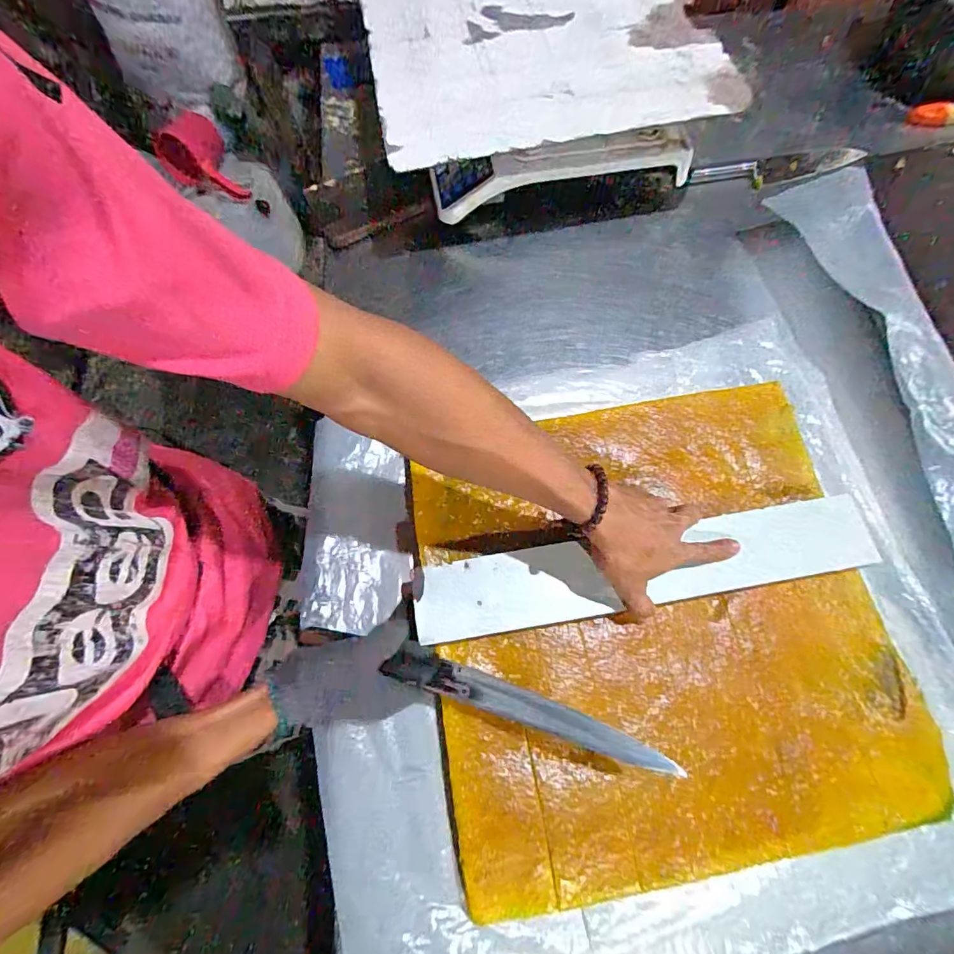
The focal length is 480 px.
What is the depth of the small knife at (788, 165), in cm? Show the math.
Opposite edges: (687, 183), (866, 157)
Actual size across the line of sight: about 25.4 cm
Apparent size = sqrt((866 - 687)^2 + (183 - 157)^2) = 181 px
Depth = focal length * actual size / apparent size = 480 * 25.4 / 181 = 67.4 cm
